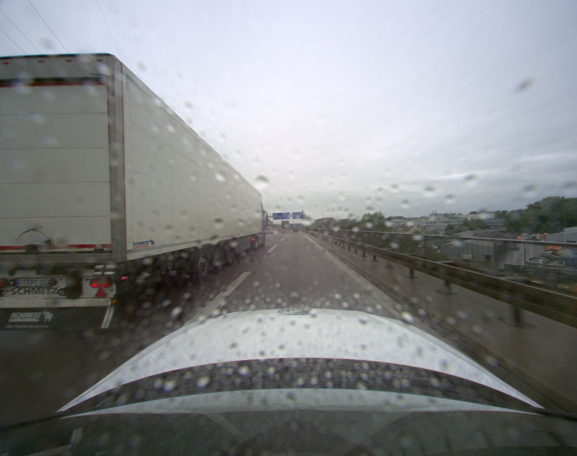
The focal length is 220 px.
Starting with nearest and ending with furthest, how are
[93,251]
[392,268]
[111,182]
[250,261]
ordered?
[93,251]
[111,182]
[392,268]
[250,261]

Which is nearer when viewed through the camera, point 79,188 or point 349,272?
point 79,188

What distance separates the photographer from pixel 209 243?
6.37 metres

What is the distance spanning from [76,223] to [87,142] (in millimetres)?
972

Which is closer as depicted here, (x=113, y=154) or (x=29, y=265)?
(x=29, y=265)

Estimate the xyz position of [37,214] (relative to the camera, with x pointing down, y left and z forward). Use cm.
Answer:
(-12, 252, 213)

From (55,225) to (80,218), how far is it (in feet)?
0.67

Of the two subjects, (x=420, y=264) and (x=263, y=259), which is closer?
(x=420, y=264)

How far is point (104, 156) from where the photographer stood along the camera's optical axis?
9.19 feet

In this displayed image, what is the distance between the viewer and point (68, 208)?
2342 millimetres

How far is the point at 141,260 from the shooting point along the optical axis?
3411 millimetres

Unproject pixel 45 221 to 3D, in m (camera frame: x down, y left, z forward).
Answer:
(-0.05, 2.42, 2.12)

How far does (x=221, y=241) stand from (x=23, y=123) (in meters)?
5.80

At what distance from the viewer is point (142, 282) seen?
330 centimetres

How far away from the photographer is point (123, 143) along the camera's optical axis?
3113 millimetres

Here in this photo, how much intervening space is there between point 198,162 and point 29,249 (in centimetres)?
398

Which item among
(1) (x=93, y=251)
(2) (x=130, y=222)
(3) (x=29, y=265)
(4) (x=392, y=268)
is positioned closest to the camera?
(3) (x=29, y=265)

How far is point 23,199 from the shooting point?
80.1 inches

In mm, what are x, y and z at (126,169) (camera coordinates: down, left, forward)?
(-832, 2456, 3198)

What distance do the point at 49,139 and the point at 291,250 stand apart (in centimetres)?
1153

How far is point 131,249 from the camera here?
2996mm

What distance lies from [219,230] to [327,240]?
13596mm

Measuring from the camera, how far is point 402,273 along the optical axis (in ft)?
19.2
